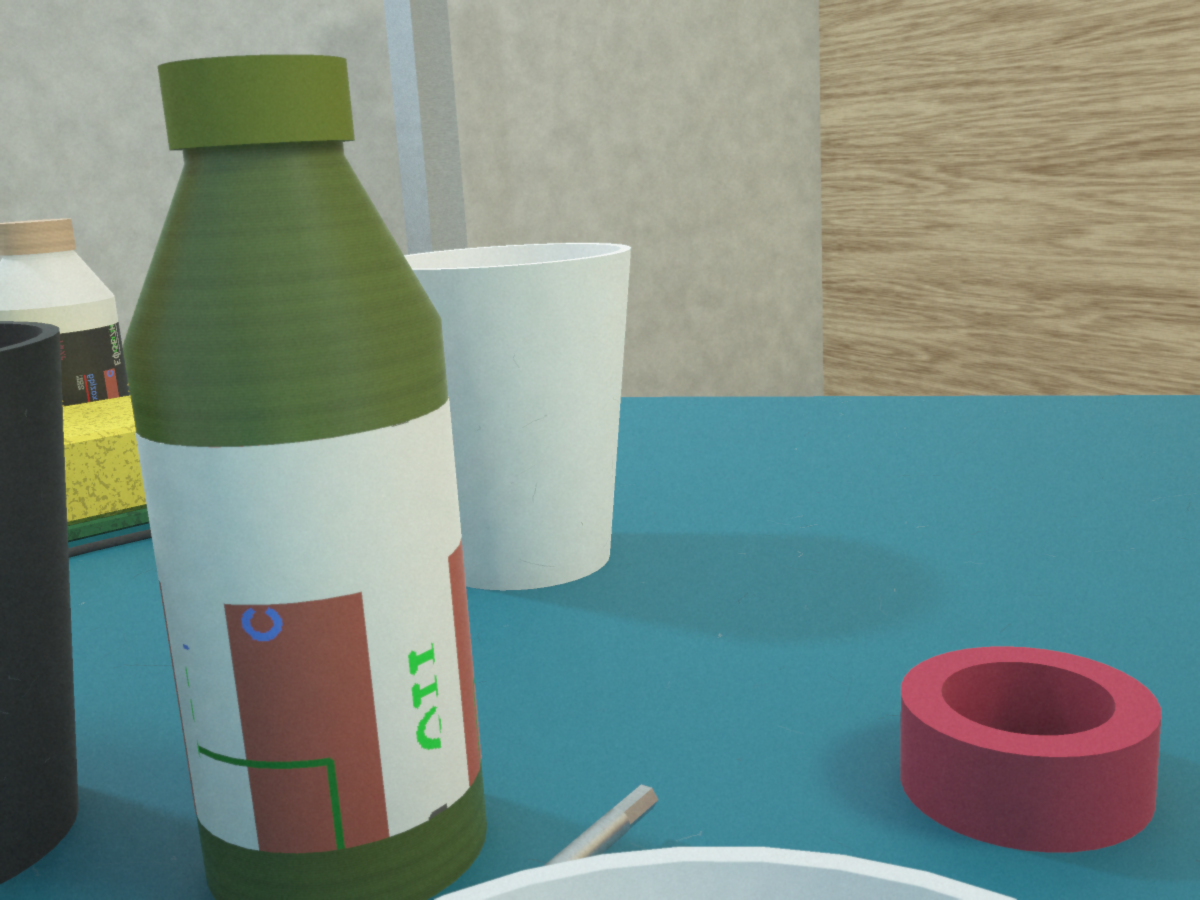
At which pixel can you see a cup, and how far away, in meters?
(532, 403), 0.337 meters

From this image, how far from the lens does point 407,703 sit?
200 millimetres

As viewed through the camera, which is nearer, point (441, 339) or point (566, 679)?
point (441, 339)

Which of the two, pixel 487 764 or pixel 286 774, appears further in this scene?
pixel 487 764

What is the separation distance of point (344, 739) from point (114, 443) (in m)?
0.281

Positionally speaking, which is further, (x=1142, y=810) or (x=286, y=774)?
(x=1142, y=810)

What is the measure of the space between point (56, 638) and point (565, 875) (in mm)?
134

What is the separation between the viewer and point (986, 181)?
2.882m

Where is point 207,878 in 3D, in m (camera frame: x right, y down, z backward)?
(-0.072, 0.078, -0.216)

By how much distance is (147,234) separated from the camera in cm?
254.3

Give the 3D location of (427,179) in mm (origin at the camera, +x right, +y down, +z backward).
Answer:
(-341, -535, -2330)

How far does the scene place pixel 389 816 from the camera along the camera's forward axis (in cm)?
20.1

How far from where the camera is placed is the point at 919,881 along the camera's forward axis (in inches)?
5.28

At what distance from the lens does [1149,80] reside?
2.462 meters

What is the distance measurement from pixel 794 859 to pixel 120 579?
0.307m

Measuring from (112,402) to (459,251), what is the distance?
0.622ft

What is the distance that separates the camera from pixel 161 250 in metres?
0.189

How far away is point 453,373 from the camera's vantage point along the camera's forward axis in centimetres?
33.5
